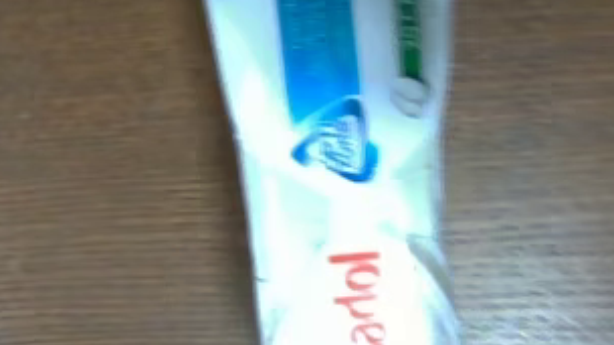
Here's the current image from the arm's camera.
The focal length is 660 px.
The range from the camera to the spot at pixel column 364, row 249 is 141 mm.
The range from the camera to the spot at pixel column 198, row 233 is 176 mm.
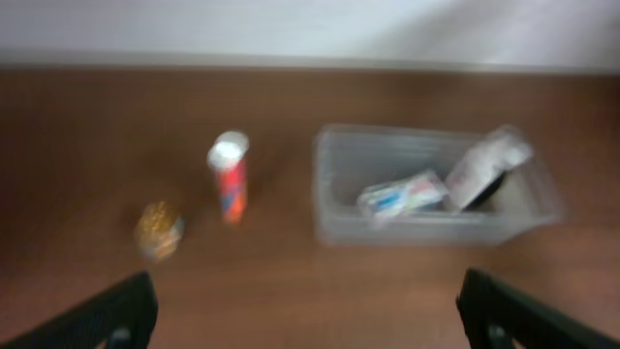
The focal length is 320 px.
The range from the camera to the spot at pixel column 271, row 132 is 539 mm.
The range from the camera to the spot at pixel column 77, row 214 is 414 mm.
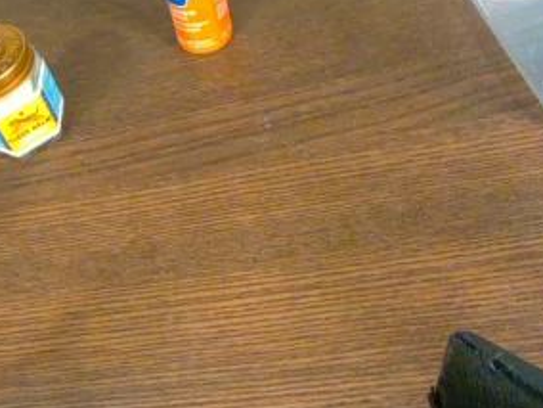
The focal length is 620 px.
The range from the camera to the spot at pixel column 217, row 4 is 282 mm.
The range from the camera to the spot at pixel column 362, row 249 is 237 mm.
